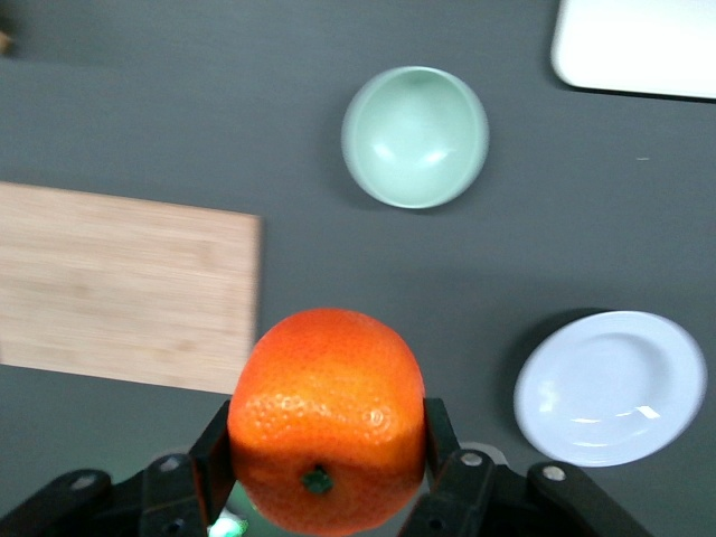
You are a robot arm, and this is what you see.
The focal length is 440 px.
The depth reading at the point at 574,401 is 22 in.
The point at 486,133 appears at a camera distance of 19 in.
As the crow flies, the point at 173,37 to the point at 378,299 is 14 in.
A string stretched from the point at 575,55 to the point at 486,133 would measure 5 in.
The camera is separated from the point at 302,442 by 5 in.
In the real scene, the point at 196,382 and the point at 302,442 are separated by 20 in, point to point.
